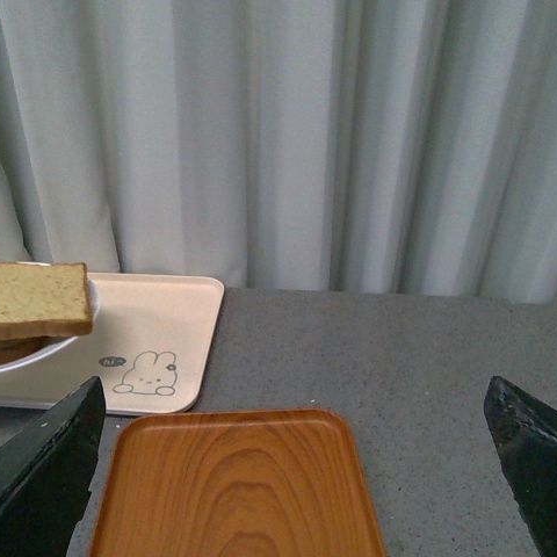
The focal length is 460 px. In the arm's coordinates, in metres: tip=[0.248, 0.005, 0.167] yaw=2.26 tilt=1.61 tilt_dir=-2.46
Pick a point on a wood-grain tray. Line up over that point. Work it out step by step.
Wood-grain tray: pixel (237, 489)
Going straight down, the gripper lands: below the picture
Offset right in the picture ≈ -0.025 m
Offset up in the picture ≈ 0.189 m
Picture right, in the arm's axes = (cos(yaw), sin(yaw)) = (cos(2.26), sin(2.26)) = (-0.636, 0.772)
Picture up, in the arm's axes = (-sin(yaw), cos(yaw)) = (-0.772, -0.636)
Move = offset right × picture right + offset up × picture up = -0.025 × (-0.636, 0.772) + 0.189 × (-0.772, -0.636) = (-0.130, -0.140) m
Target = tip + move = (0.248, 0.005) + (-0.130, -0.140) = (0.118, -0.135) m
Distance to move = √((-0.130)² + (-0.140)²) = 0.191 m
Lined up before moving (within 0.02 m)? 0.191 ≥ 0.02, so no
